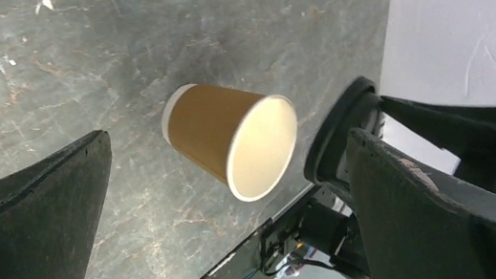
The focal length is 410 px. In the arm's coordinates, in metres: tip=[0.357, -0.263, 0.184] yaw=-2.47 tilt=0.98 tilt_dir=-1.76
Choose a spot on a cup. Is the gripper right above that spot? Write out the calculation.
Cup: pixel (229, 127)
Going straight down, the gripper lands at: (21, 62)
Gap right in the picture ≈ 0.105 m
Gap up in the picture ≈ -0.056 m
Picture right, in the arm's axes = (cos(yaw), sin(yaw)) = (cos(-2.47), sin(-2.47)) = (-0.783, -0.622)
Picture up, in the arm's axes = (-sin(yaw), cos(yaw)) = (0.622, -0.783)
Move = gap right * picture right + gap up * picture up = 0.105 * (-0.783, -0.622) + (-0.056) * (0.622, -0.783) = (-0.117, -0.021) m
Goal = tip + move = (0.357, -0.263) + (-0.117, -0.021) = (0.240, -0.284) m
Length of the move = sqrt((-0.117)^2 + (-0.021)^2) = 0.119 m
Lined up (within 0.02 m)? 0.119 >= 0.02, so no
